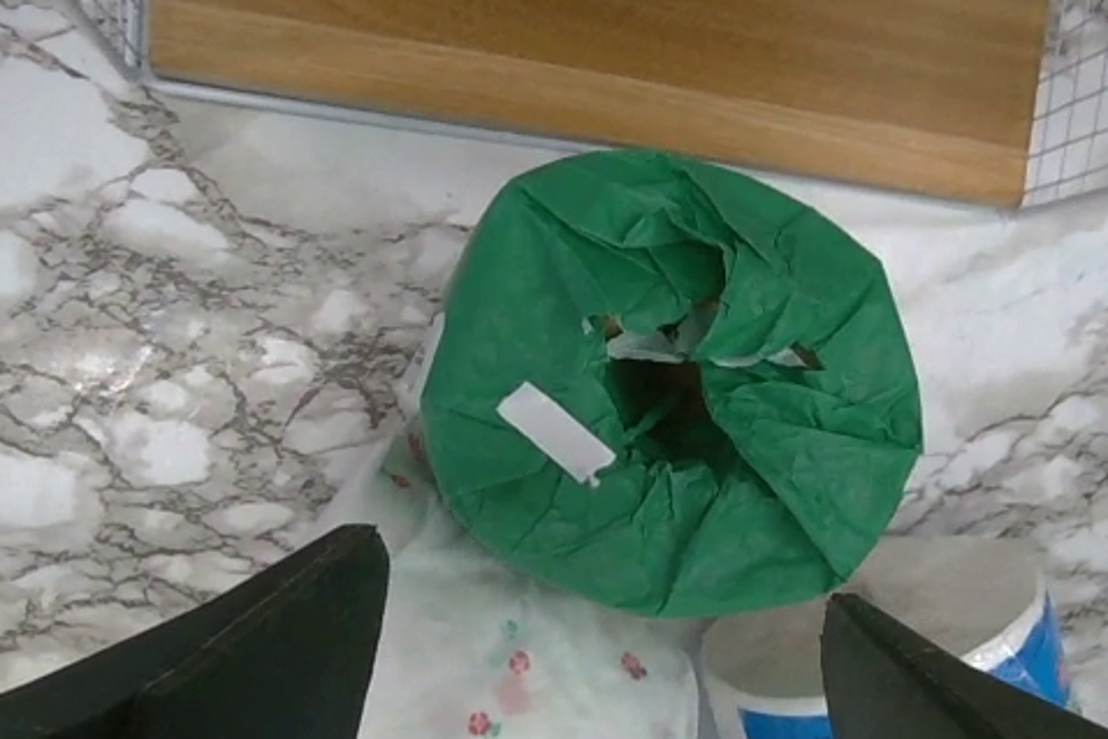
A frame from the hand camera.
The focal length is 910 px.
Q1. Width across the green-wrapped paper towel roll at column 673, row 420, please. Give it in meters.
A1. My estimate is 0.110 meters.

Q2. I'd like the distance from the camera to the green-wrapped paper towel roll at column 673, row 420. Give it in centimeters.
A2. Roughly 21.9 centimeters from the viewpoint.

